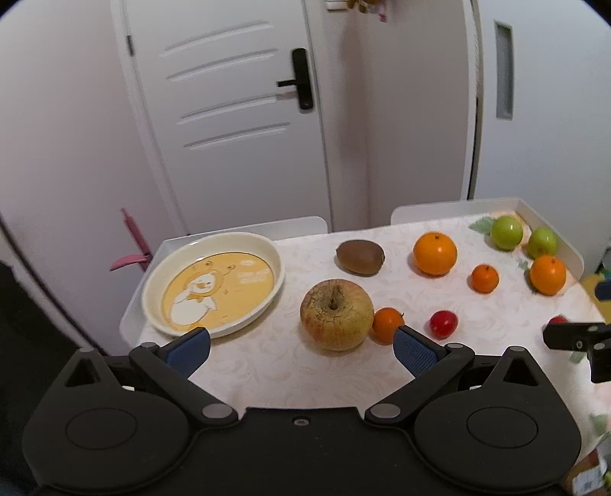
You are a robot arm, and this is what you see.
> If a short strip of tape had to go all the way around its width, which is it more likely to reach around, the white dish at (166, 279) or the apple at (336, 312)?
the apple
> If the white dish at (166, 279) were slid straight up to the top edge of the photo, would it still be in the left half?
yes
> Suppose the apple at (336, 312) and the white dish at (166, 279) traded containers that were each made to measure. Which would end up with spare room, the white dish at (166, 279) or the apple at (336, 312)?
the apple
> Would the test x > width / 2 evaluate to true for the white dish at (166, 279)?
no
